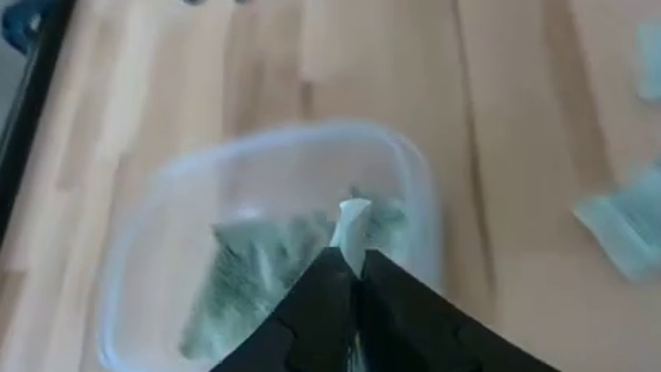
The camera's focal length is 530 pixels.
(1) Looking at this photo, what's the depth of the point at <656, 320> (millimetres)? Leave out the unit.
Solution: 155
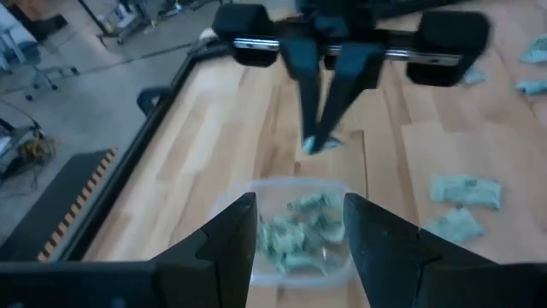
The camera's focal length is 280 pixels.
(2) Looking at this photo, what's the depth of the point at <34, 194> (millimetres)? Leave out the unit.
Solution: 2063
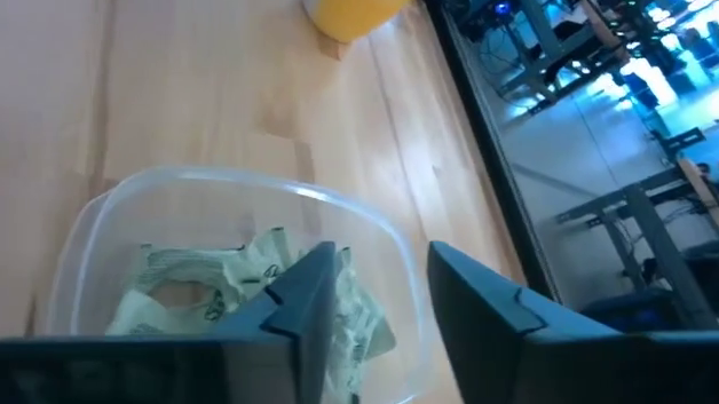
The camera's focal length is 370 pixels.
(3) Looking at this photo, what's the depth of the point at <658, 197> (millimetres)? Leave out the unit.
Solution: 2534
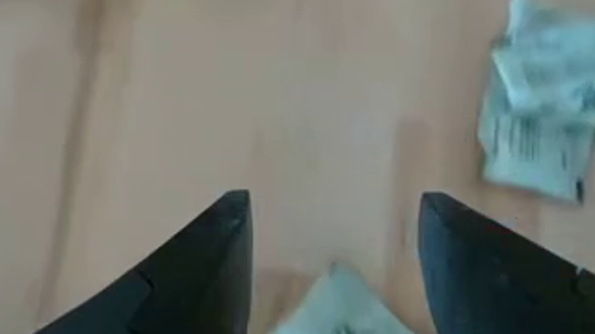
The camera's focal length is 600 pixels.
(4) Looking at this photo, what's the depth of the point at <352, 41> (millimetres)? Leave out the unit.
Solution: 189
